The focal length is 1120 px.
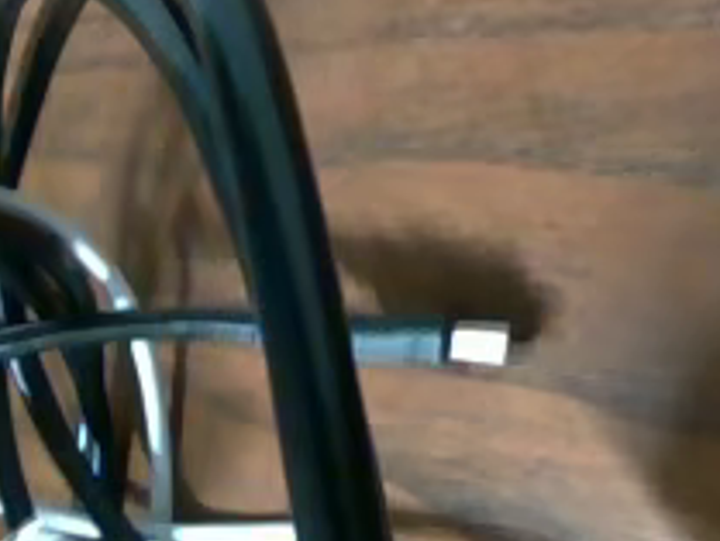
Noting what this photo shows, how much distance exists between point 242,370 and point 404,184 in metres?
0.038

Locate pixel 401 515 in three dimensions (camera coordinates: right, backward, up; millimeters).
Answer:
(5, -140, -31)

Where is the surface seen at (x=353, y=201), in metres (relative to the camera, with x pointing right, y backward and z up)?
(-0.001, -0.147, 0.009)

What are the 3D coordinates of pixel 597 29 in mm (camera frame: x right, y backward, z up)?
(26, -123, 26)

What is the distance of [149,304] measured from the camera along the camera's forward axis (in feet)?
0.572

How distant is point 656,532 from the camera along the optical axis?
0.117 metres

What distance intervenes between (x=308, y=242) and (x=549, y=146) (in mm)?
58

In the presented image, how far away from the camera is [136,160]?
177 millimetres

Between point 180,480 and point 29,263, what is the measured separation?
0.040 m

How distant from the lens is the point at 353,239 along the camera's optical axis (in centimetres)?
14.7

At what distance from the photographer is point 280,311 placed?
7.5 centimetres

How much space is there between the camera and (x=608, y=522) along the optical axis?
0.120 m

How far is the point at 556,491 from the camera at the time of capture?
125mm

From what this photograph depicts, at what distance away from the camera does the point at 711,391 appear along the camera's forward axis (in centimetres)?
11.3

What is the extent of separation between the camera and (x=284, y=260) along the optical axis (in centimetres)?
7.5

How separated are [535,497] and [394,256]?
35 mm

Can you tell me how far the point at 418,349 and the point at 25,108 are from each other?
9.3 centimetres
